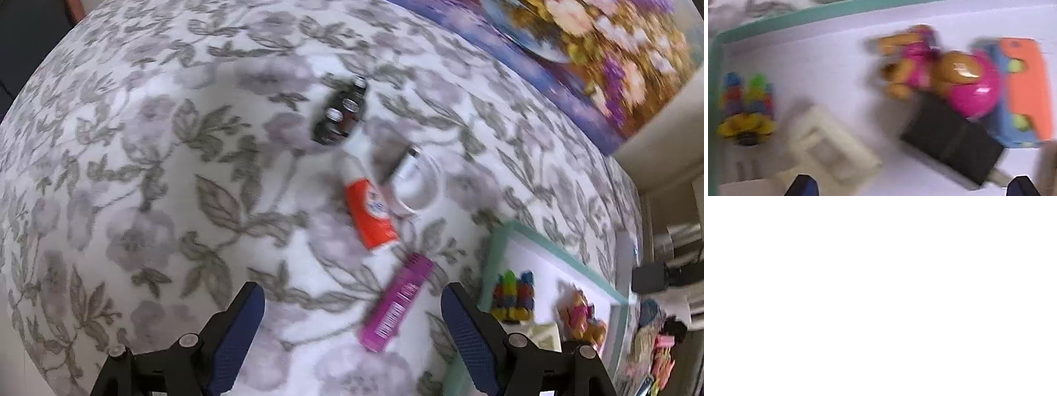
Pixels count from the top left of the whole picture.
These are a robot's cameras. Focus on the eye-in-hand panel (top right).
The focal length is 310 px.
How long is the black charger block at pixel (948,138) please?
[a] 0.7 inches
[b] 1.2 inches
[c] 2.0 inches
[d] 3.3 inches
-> [c] 2.0 inches
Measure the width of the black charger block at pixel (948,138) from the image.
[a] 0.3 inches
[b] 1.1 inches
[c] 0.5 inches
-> [b] 1.1 inches
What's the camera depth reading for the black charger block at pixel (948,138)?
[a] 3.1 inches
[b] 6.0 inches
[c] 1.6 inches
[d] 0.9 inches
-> [b] 6.0 inches
